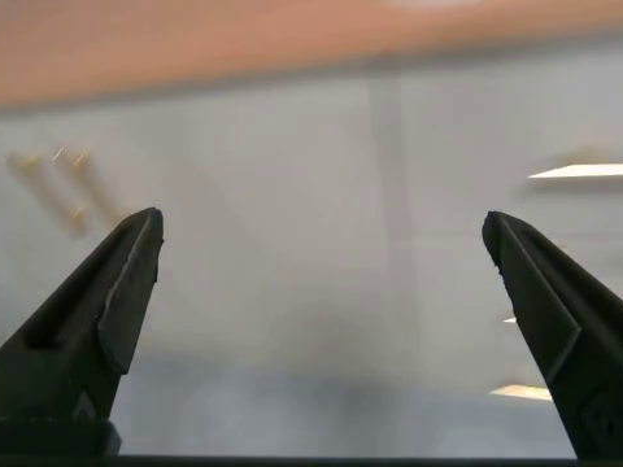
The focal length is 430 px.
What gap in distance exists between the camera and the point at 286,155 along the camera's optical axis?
16.68 inches

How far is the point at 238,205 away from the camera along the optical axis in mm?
500

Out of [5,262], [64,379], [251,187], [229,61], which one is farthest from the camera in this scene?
[5,262]

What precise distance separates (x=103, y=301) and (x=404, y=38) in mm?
285

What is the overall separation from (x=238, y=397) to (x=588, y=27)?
94.0cm

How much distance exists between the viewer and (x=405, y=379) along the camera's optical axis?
77.8 cm

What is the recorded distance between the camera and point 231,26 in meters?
0.40

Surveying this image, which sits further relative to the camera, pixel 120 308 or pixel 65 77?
pixel 65 77

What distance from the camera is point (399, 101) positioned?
0.36 metres

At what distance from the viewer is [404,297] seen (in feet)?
1.89

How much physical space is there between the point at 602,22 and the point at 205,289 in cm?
58.6

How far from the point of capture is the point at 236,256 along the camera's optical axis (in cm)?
58.6

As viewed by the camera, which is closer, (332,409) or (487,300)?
(487,300)

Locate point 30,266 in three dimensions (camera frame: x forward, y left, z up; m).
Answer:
(0.764, 0.522, -0.061)

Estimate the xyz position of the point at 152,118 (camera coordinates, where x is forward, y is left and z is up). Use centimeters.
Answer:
(42.1, 16.1, 11.6)

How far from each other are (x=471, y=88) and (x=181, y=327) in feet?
2.25

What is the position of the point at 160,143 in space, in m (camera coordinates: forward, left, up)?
(0.446, 0.162, 0.096)

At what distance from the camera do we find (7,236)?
695mm

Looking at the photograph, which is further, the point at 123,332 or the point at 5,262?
the point at 5,262

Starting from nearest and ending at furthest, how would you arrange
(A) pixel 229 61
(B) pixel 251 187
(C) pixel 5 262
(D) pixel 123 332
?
(D) pixel 123 332
(A) pixel 229 61
(B) pixel 251 187
(C) pixel 5 262

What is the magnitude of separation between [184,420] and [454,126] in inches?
35.86

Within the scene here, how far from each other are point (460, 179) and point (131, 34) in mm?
386

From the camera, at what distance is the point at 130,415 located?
1.01 m
